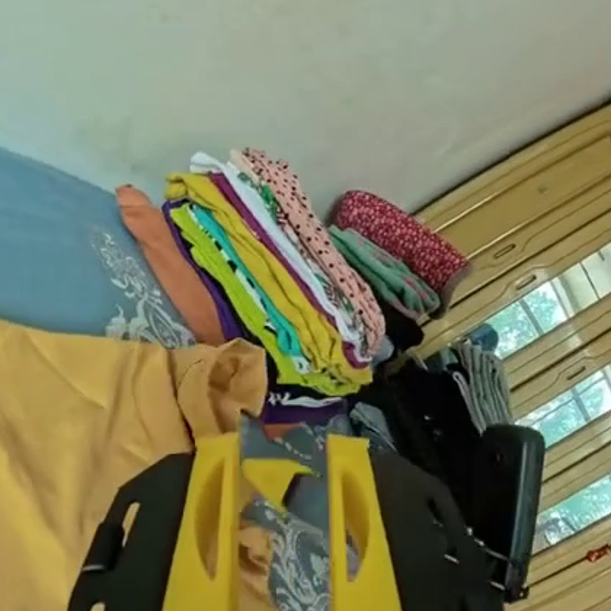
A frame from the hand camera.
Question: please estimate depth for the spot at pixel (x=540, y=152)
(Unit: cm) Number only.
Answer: 193.6

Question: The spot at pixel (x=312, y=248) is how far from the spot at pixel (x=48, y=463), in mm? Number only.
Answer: 552

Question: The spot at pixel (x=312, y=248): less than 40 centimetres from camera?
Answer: nope

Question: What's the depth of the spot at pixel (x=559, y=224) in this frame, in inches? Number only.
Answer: 72.3

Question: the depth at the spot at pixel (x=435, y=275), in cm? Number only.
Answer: 133.1

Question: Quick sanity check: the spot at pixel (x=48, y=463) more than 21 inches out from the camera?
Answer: nope

